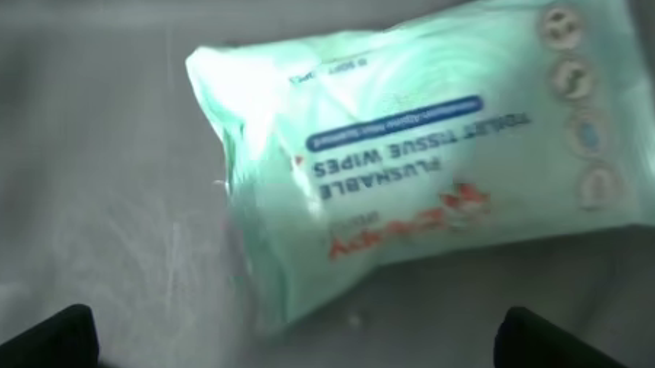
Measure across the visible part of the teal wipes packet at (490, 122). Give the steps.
Actual size ≈ 12.7 cm
Edge pixels: (229, 192), (649, 81)
Apparent size = √((649 − 229)² + (192 − 81)²) = 434 px
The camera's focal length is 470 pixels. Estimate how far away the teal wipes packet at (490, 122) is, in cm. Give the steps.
Depth = focal length × actual size / apparent size = 470 × 12.7 / 434 = 13.8 cm
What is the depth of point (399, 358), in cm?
15.0
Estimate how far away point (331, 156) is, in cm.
12.3
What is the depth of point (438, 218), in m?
0.126
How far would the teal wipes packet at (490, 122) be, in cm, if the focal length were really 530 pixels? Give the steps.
Depth = focal length × actual size / apparent size = 530 × 12.7 / 434 = 15.5 cm
